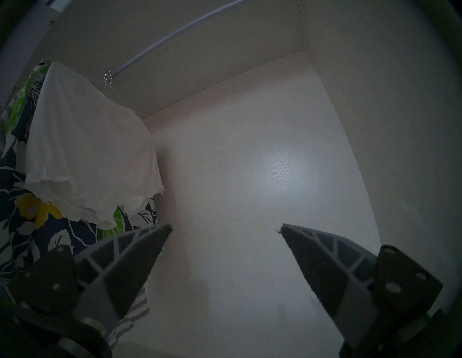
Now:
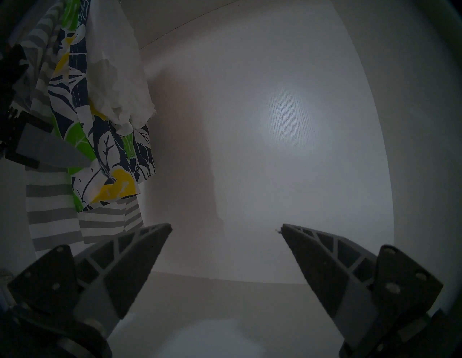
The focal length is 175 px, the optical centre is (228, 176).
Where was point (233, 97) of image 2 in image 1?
[222, 178]
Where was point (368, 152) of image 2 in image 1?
[360, 233]
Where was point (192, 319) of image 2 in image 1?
out of view
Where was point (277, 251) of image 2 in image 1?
[272, 337]
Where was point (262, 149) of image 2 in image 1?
[253, 232]
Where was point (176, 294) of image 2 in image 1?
out of view
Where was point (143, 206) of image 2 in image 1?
hidden
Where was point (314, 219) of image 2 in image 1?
[309, 305]
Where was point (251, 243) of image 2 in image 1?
[245, 330]
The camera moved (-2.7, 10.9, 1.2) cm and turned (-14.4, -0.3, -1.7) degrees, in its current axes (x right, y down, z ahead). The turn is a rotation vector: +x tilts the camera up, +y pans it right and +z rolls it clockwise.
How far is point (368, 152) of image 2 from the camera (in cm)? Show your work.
Same point in image 1: (360, 233)
Lens distortion: too large to triangulate
Depth by eye ≈ 39.3 cm
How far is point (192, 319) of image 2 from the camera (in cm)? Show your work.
Same point in image 1: out of view, so can't triangulate
Depth by eye ≈ 35.0 cm
